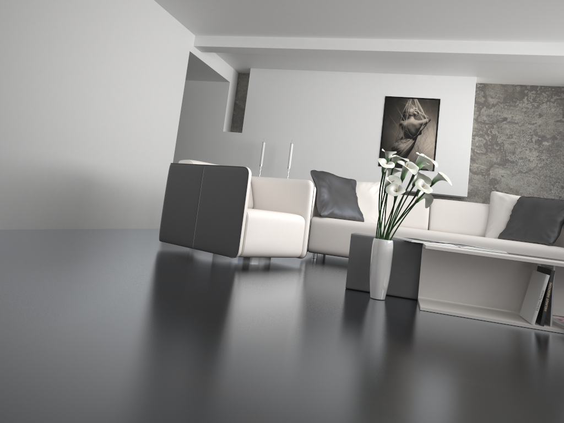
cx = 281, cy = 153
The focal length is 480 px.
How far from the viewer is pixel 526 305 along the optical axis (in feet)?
7.90

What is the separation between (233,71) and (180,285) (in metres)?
5.70

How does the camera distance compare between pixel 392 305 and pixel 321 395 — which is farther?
pixel 392 305

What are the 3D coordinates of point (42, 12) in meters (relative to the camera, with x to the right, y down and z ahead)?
(-1.89, -1.11, 3.83)

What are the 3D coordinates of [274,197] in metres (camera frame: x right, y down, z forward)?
(-0.06, 0.36, 3.99)

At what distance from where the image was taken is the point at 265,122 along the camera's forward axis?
7.28 metres

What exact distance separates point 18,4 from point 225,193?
211 centimetres

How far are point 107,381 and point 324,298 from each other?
1.48 m

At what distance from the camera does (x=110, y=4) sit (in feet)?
15.2

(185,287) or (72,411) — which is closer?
(72,411)

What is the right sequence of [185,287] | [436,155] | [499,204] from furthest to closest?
[436,155]
[499,204]
[185,287]

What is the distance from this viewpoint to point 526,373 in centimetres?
147

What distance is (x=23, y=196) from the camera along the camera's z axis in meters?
3.81

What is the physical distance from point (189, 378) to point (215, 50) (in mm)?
5619

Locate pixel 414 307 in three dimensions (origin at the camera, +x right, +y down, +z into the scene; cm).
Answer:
(67, 77, 244)

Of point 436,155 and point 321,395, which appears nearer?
point 321,395

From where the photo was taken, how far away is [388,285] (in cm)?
272

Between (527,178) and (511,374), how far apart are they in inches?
223

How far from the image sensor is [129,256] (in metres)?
2.99

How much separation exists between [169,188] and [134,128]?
66.0 inches

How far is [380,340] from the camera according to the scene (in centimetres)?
166

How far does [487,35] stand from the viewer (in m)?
5.16

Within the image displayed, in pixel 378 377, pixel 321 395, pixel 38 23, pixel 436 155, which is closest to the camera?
pixel 321 395
